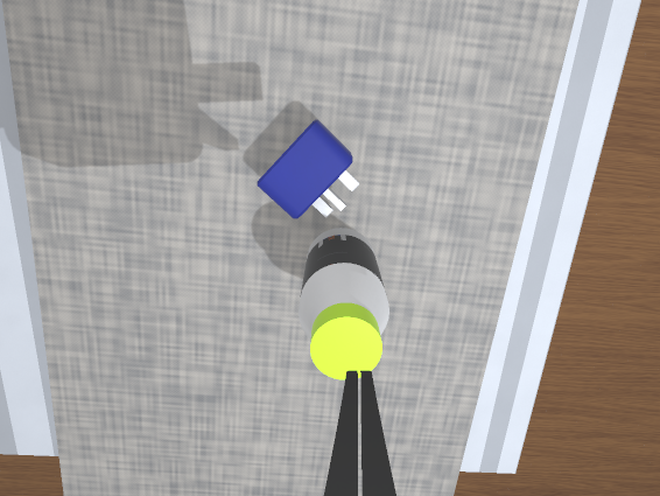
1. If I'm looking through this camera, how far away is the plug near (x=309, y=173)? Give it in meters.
0.220 m
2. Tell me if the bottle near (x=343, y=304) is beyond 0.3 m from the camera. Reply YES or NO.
NO
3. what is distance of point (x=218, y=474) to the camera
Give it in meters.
0.332 m
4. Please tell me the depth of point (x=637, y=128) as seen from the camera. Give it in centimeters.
100.4 cm
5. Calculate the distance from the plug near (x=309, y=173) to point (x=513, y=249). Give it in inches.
5.7 in
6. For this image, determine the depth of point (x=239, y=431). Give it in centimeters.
31.9 cm
